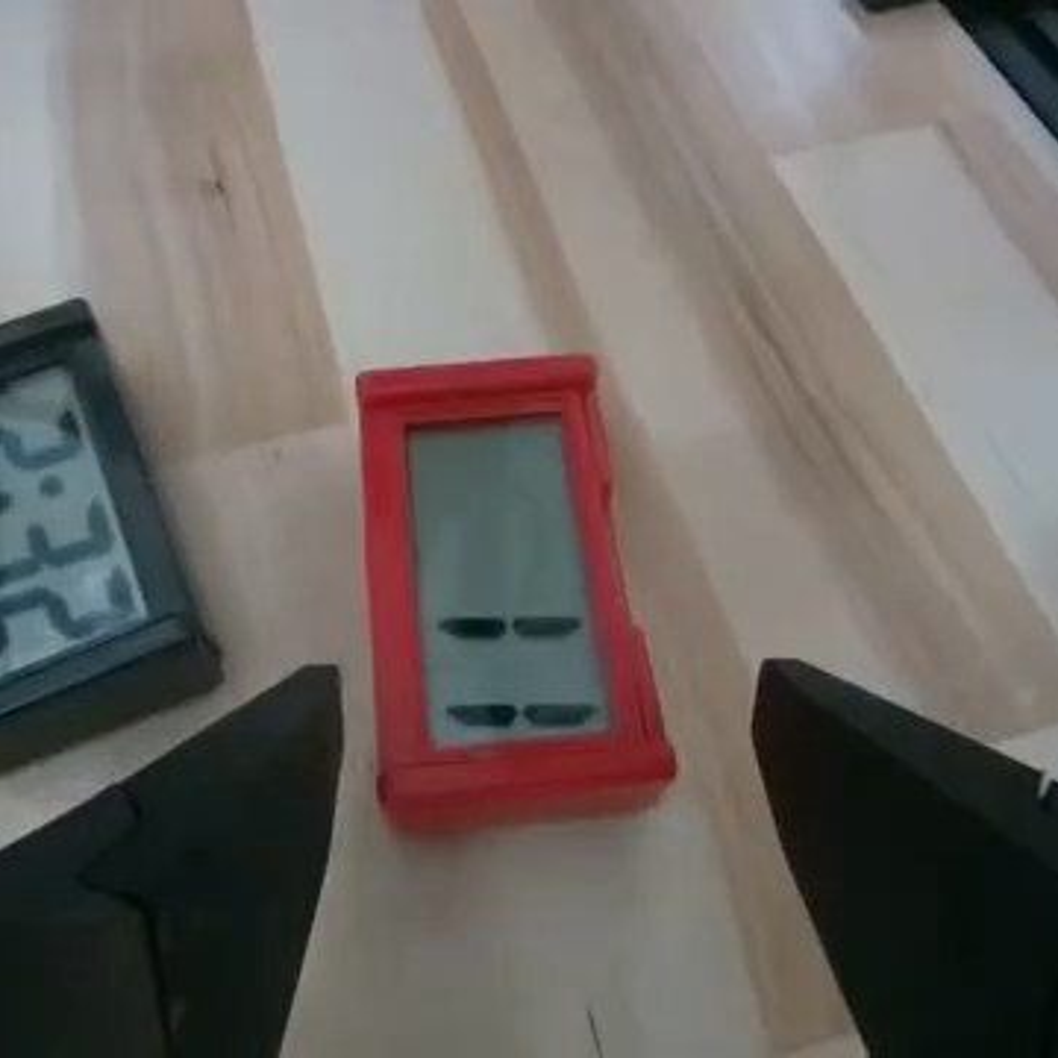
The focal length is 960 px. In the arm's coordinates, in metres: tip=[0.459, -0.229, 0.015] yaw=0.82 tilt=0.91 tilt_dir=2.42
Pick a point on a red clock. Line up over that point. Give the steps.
Red clock: pixel (506, 621)
Going straight down, the gripper lands at: (559, 725)
Gap right in the picture ≈ -0.007 m
Gap up in the picture ≈ 0.014 m
Picture right, in the arm's axes = (cos(yaw), sin(yaw)) = (cos(0.82), sin(0.82)) = (0.682, 0.731)
Picture up, in the arm's axes = (-sin(yaw), cos(yaw)) = (-0.731, 0.682)
Move = gap right × picture right + gap up × picture up = -0.007 × (0.682, 0.731) + 0.014 × (-0.731, 0.682) = (-0.015, 0.004) m
Goal = tip + move = (0.459, -0.229) + (-0.015, 0.004) = (0.444, -0.225) m
Distance to move = √((-0.015)² + 0.004²) = 0.016 m
Already lined up (within 0.02 m)? 0.016 < 0.02, so yes
